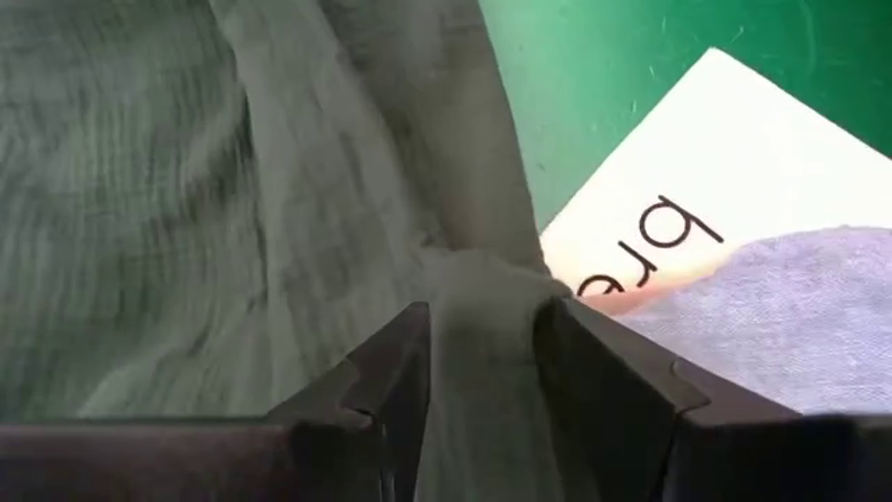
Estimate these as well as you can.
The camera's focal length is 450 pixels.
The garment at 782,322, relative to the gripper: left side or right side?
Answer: right
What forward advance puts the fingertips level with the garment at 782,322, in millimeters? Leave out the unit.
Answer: 24
